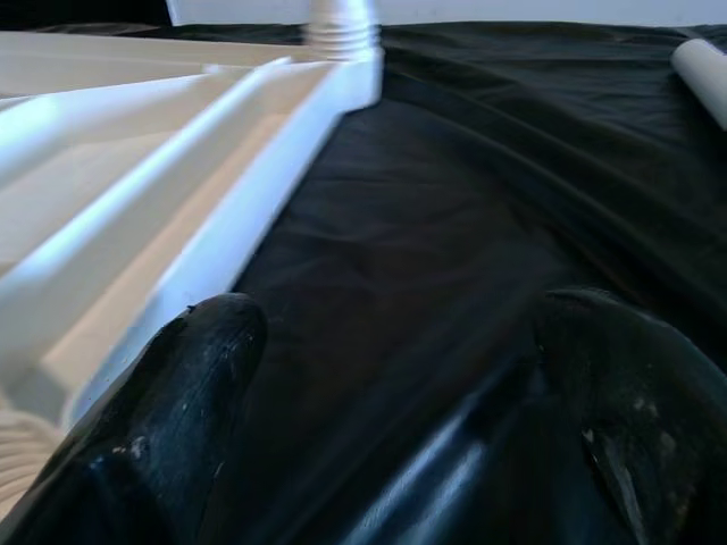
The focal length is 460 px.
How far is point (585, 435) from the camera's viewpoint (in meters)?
0.078

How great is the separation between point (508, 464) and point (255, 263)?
0.412 feet

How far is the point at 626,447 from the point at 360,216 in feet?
0.568

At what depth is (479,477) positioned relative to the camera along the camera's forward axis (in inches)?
4.74

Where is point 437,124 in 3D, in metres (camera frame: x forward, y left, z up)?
(0.315, -0.051, 0.096)

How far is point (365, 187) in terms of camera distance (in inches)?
9.88

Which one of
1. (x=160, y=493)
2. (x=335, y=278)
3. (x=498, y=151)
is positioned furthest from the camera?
(x=498, y=151)

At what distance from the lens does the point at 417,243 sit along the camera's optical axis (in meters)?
0.210

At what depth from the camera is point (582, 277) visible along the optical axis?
0.617ft

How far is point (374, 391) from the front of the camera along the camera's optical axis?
142 millimetres

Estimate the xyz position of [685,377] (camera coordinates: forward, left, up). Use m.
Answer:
(0.062, -0.044, -0.016)

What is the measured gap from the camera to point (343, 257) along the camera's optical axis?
7.99 inches

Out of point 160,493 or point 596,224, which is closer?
point 160,493

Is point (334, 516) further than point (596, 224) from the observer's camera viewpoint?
No

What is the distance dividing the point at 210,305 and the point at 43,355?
9.4cm

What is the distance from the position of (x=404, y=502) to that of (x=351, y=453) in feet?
0.063

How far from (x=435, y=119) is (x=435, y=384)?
227 millimetres

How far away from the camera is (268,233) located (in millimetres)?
214

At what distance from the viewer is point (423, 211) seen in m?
0.231

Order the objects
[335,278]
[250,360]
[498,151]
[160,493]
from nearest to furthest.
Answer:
1. [160,493]
2. [250,360]
3. [335,278]
4. [498,151]

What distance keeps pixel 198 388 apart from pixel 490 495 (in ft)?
0.283

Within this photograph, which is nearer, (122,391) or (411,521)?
(122,391)

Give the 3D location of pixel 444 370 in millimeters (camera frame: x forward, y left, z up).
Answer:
(149, -26, -35)
